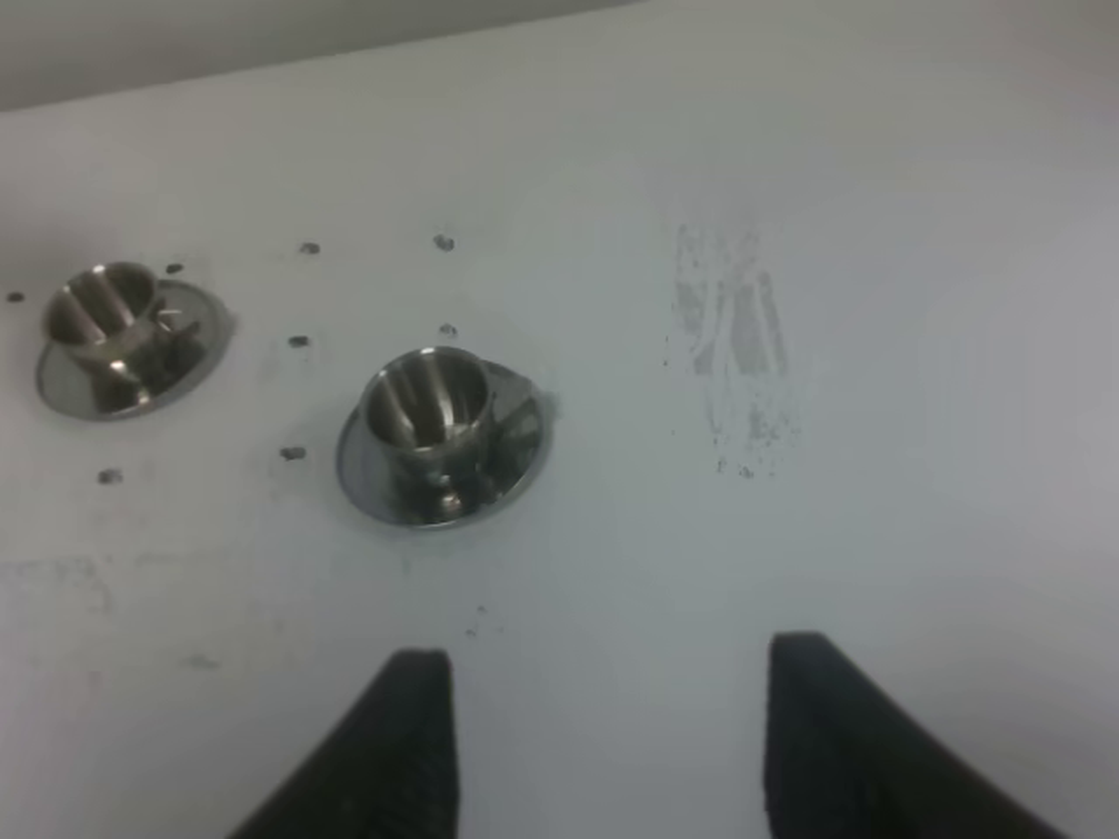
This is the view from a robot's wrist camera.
the cup near <425, 409> aperture needed:
0.055 meters
the cup near <425, 409> range from camera:
0.460 meters
